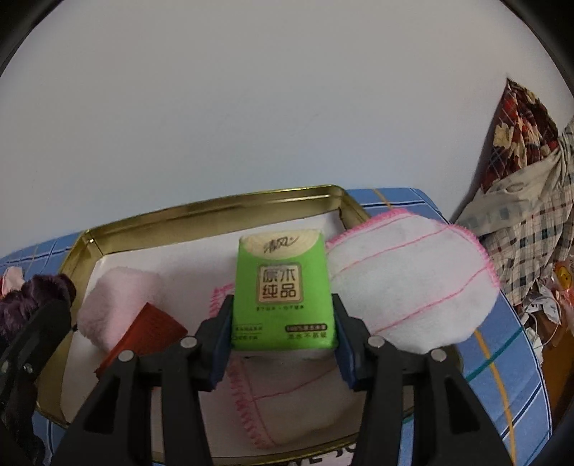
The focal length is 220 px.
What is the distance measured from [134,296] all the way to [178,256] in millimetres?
66

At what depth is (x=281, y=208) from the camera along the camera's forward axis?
0.204 metres

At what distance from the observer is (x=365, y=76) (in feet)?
0.606

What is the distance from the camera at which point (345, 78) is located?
0.186 m

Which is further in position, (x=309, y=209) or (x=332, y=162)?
(x=332, y=162)

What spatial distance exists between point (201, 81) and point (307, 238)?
0.644ft

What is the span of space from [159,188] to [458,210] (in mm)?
556

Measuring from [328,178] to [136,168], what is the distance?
0.811 feet

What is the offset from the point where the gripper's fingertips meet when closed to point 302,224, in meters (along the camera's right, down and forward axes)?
(0.018, -0.055, 0.080)

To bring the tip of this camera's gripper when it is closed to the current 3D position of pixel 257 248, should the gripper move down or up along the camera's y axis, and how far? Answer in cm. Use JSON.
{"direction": "up", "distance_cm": 3.4}

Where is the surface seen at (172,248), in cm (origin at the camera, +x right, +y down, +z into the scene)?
(-10.6, 0.4, 19.3)

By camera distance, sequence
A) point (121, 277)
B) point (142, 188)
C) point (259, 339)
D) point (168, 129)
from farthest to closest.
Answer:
point (142, 188) → point (168, 129) → point (121, 277) → point (259, 339)

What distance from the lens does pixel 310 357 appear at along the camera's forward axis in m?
0.092

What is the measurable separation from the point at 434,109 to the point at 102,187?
48.0cm

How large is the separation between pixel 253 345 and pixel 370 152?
0.269 m

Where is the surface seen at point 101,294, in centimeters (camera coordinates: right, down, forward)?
(-13.6, 3.8, 12.0)

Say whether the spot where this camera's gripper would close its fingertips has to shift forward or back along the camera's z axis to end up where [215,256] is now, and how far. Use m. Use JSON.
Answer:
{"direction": "forward", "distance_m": 0.057}

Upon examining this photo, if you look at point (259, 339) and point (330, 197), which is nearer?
point (259, 339)

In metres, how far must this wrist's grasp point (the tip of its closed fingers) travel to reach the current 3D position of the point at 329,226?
0.103

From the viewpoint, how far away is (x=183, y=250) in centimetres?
19.2

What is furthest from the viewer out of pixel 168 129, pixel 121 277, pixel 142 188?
pixel 142 188

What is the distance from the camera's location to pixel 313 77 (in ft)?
0.600

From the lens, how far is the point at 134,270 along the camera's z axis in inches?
5.65

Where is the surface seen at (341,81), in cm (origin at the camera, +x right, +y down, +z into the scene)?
(6.5, -18.1, 18.8)

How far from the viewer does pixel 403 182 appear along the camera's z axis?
298 mm

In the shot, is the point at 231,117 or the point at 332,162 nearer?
the point at 231,117

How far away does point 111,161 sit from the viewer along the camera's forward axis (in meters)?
0.196
